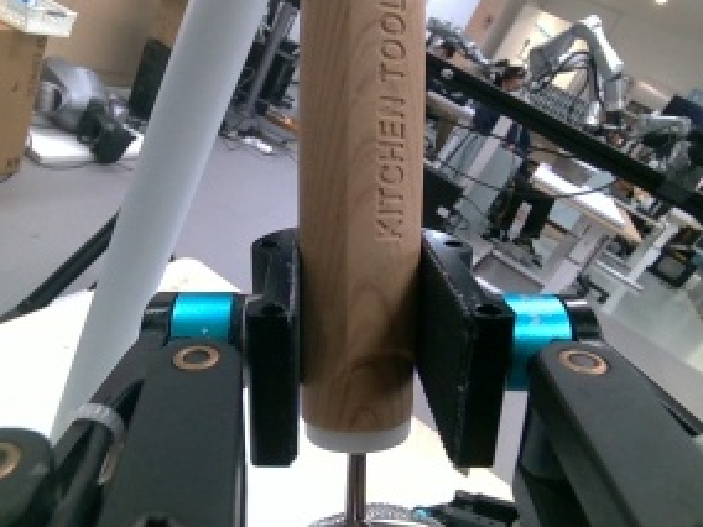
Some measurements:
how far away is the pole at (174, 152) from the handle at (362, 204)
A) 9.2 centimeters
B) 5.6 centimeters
A
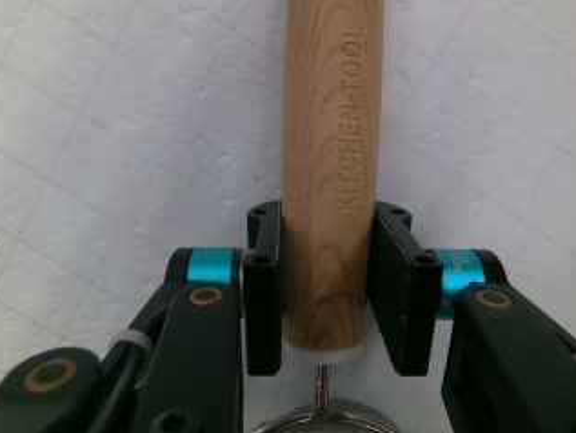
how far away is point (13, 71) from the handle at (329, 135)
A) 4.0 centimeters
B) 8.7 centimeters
B
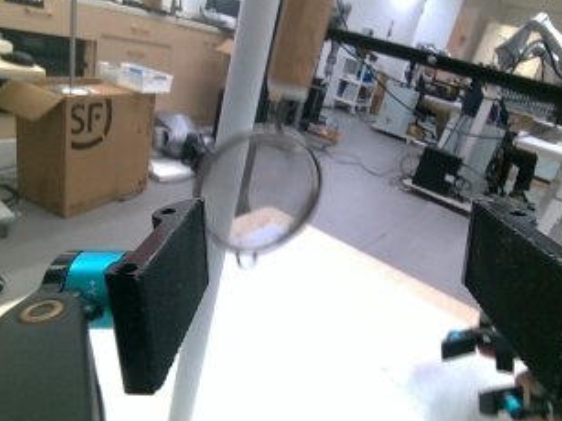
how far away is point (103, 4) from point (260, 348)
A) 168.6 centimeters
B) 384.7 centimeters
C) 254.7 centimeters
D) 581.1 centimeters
C
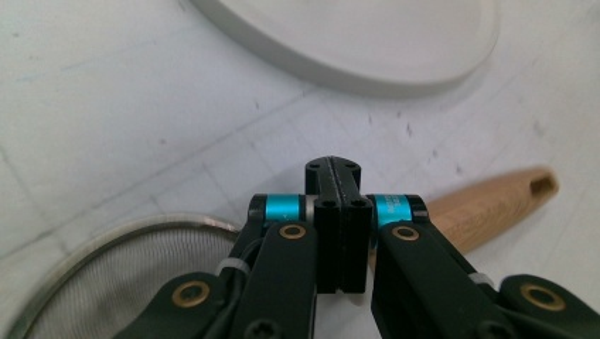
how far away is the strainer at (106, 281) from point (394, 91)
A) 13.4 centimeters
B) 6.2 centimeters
A
